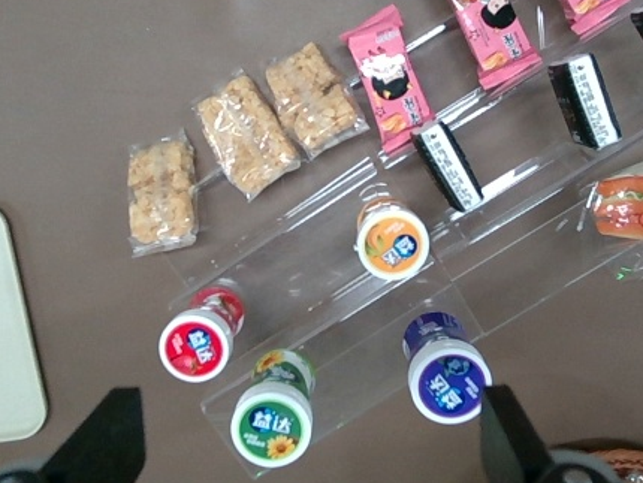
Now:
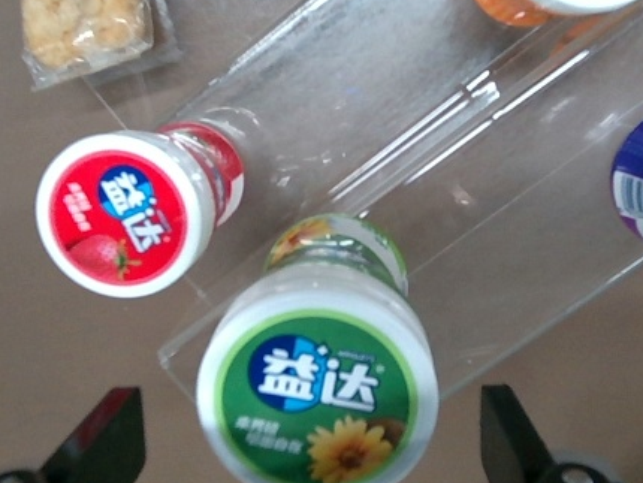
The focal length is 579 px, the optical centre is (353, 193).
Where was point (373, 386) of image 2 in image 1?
[289, 425]
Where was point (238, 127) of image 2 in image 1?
[239, 271]
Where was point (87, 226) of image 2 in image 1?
[181, 352]
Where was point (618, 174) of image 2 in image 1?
[404, 341]
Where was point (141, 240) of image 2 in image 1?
[203, 358]
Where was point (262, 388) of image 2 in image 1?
[253, 424]
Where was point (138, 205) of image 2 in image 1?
[203, 344]
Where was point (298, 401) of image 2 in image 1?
[264, 429]
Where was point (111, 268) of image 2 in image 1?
[189, 369]
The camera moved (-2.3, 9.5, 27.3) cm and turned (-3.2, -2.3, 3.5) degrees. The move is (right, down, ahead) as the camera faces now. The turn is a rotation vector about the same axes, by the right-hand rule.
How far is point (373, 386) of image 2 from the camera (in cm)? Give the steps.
In image 1: (289, 425)
Lens distortion: small
Corrected for the turn = (289, 425) rotated by (3.2, 2.3, -3.5) degrees = (326, 390)
Shift in x = 326 - 373 = -47 px
Pixels from centre = 326 - 353 = -27 px
Depth = (focal length · move right - pixels from centre · move ahead) / shift = (579 · (-2.3) - (-27) · 27.3) / (-47) = (-1331.7 - (-737.1)) / (-47) = -594.6 / (-47) = 12.7 cm
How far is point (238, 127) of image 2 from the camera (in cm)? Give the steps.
In image 1: (239, 271)
Lens distortion: small
Corrected for the turn = (239, 271) rotated by (3.2, 2.3, -3.5) degrees = (268, 244)
Shift in y = 244 - 127 = 117 px
Pixels from centre = 244 - 193 = 51 px
Depth = (focal length · move down - pixels from centre · move ahead) / shift = (579 · 9.5 - 51 · 27.3) / 117 = (5500.5 - 1392.3) / 117 = 4108.2 / 117 = 35.1 cm
